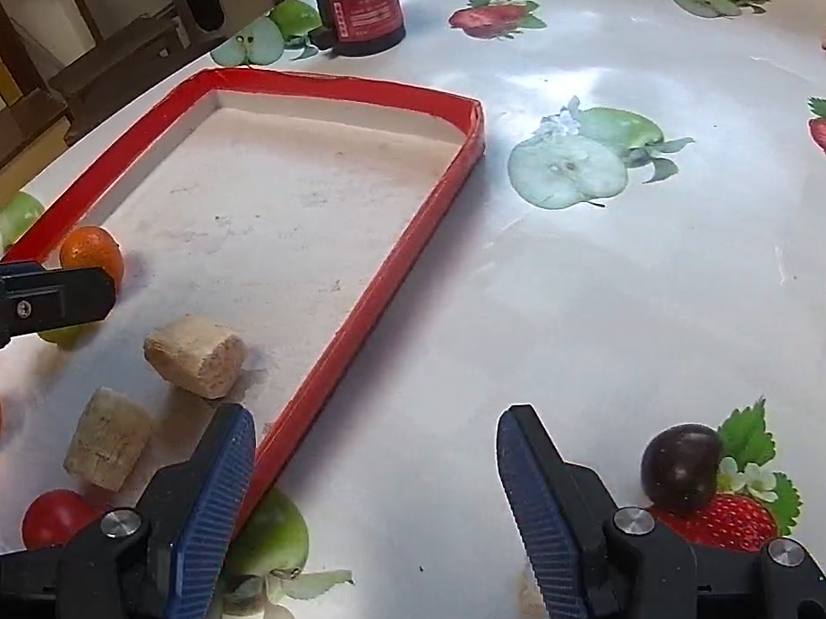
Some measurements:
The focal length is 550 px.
If crop_x is updated from the dark plum's center x to the red tomato located at <52, 520>'s center x, does the crop move toward the right or left? Left.
Shifting the red tomato located at <52, 520> which way, left or right in the camera view, would widen the horizontal gap between it and the dark plum? Left.
